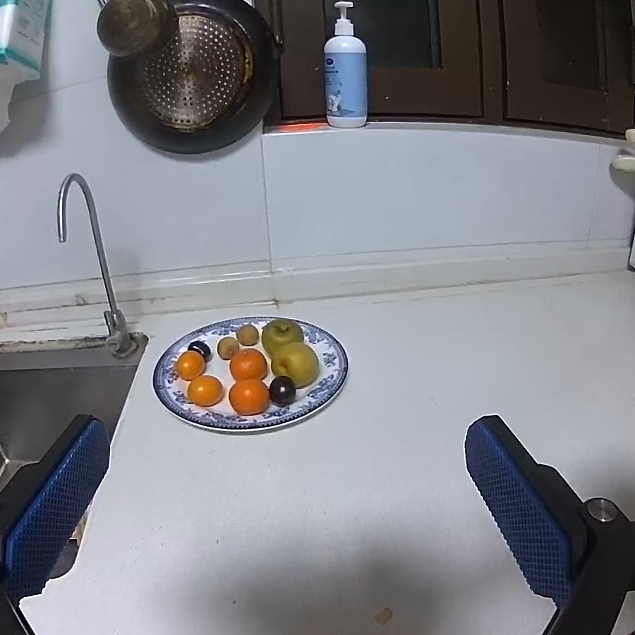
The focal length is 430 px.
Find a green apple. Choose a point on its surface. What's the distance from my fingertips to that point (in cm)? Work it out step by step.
Where the fingertips would meet: at (286, 407), depth ≈ 13.1 cm
Green apple: at (293, 358), depth ≈ 44.8 cm
Ahead = object depth − fingertip depth = 44.8 − 13.1 = 31.7 cm
Right of the fingertips ≈ 0.7 cm
Down from the fingertips ≈ 3.2 cm
Distance = √(ahead² + right² + down²) = √(31.7² + 0.7² + 3.2²) = 31.9 cm
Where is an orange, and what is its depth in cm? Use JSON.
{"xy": [250, 394], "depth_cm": 41.6}
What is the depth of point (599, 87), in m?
0.616
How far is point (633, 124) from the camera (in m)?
0.644
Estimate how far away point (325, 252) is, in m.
0.651
